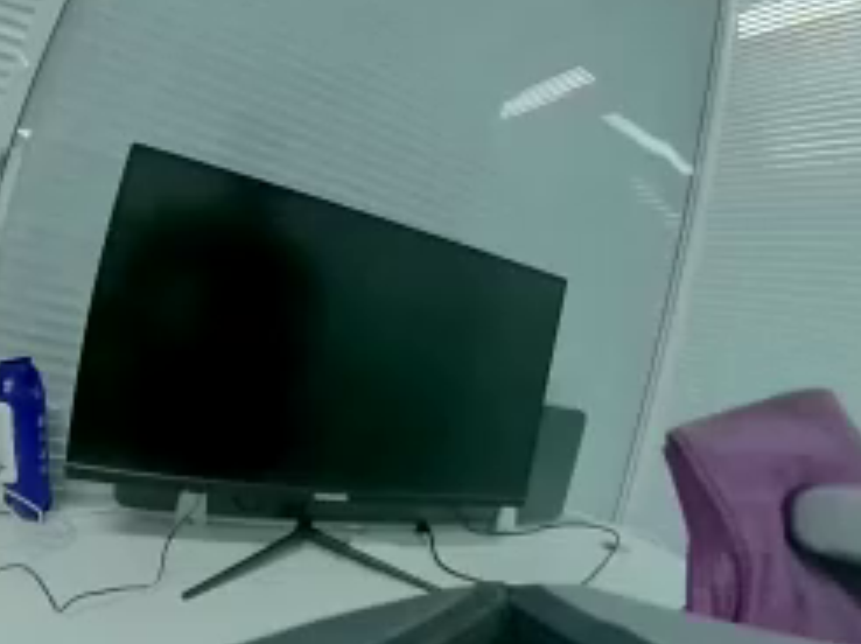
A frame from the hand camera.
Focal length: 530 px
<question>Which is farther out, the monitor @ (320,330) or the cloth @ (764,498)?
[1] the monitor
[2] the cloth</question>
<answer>1</answer>
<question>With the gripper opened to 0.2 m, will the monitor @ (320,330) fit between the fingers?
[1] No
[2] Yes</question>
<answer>1</answer>
